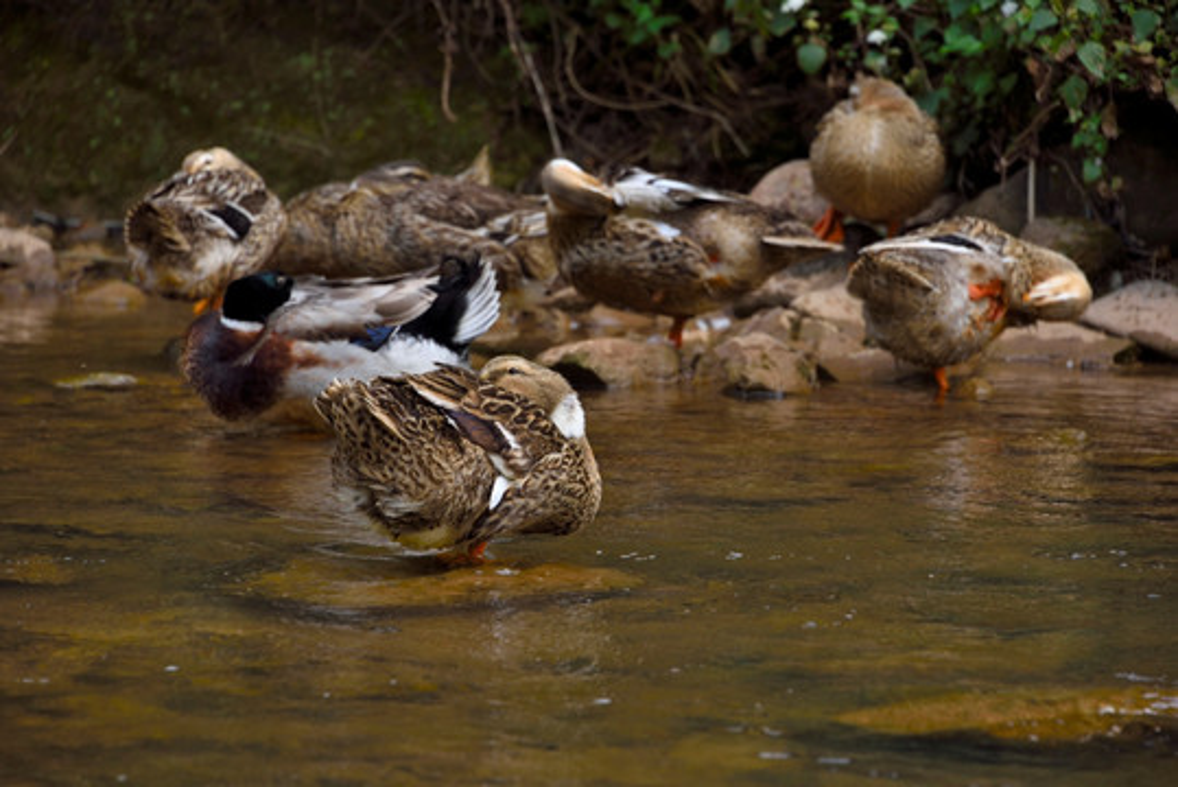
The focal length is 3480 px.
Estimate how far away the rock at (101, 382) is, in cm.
1522.7
